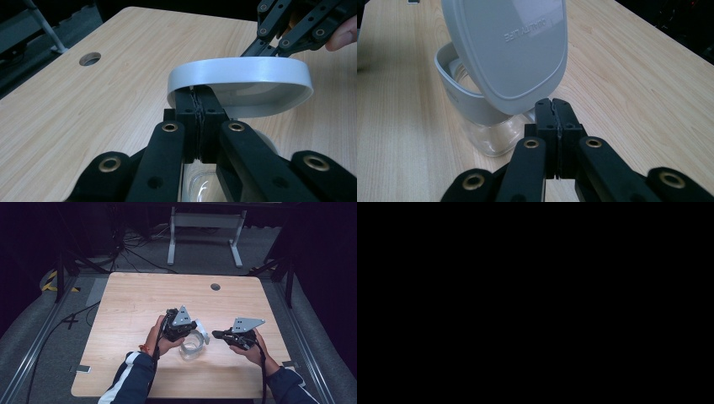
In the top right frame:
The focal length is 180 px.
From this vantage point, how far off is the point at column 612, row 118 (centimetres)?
25.0 cm or so.
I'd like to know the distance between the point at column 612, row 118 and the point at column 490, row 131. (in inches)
They're about 6.4 in apart.
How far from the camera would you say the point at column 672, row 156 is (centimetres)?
Depth: 22.3 cm.
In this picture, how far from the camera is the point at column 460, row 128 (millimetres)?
Around 218 mm.
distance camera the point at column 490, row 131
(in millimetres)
That's 213 mm.
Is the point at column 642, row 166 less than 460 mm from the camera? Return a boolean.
true
